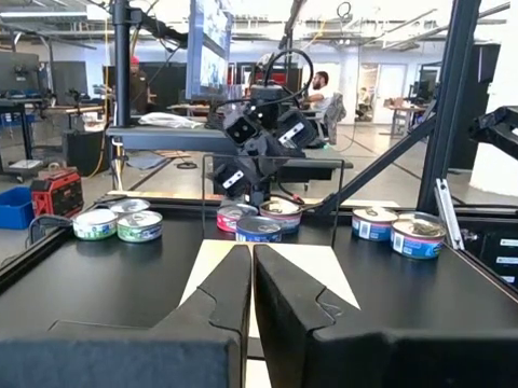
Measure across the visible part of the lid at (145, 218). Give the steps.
Real size: about 8.3 cm
Edges: (118, 223), (161, 216)
Size in the image = sqrt((161 - 118)^2 + (223 - 216)^2) = 44 px
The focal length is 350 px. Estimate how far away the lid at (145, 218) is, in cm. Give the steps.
Distance = focal length * real size / size in the image = 350 * 8.3 / 44 = 66.0 cm
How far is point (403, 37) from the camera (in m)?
4.177
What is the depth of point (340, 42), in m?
4.277
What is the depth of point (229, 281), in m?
0.077
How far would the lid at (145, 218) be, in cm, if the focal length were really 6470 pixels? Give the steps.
Distance = focal length * real size / size in the image = 6470 * 8.3 / 44 = 1220.5 cm
